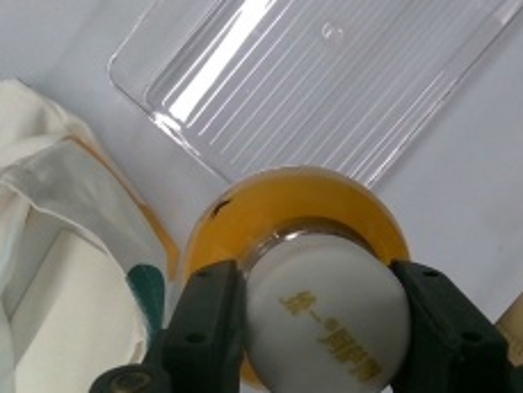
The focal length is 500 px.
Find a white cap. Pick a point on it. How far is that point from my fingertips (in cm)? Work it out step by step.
Where the fingertips would meet: pixel (309, 302), depth ≈ 11.4 cm
White cap: pixel (325, 298), depth ≈ 8.9 cm
Forward = object depth − fingertip depth = 8.9 − 11.4 = -2.5 cm
Right of the fingertips ≈ 0.1 cm
Down from the fingertips ≈ -0.2 cm
Straight-line distance = √(forward² + right² + down²) = √((-2.5)² + 0.1² + (-0.2)²) = 2.5 cm
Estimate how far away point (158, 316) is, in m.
0.26
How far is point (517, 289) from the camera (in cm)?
38.2
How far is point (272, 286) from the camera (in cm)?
8.9
